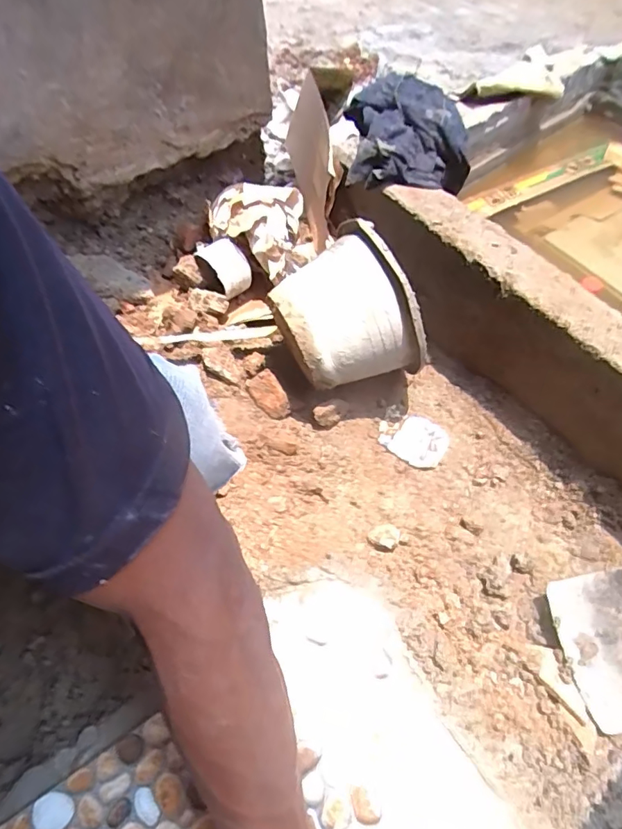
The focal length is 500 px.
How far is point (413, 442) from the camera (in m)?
0.74
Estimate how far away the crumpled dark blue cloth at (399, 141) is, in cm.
78.2
